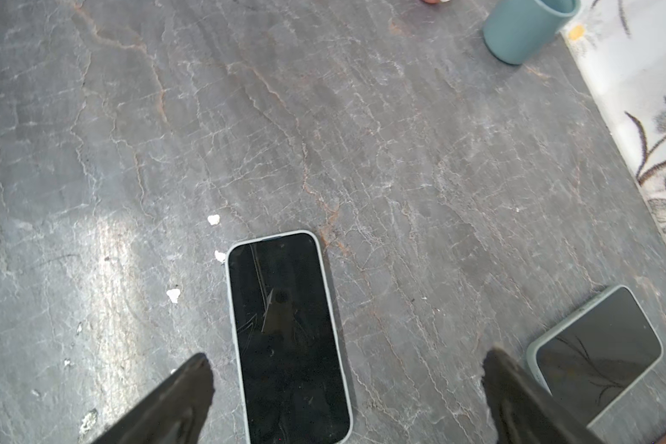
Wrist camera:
the pale grey silicone case near (x=610, y=291) side-to-side offset from the jaws (centimetres): 27.7 to the right
the pale grey silicone case near (x=610, y=291) offset from the gripper tips along pointing direction (centimetres): 16.6
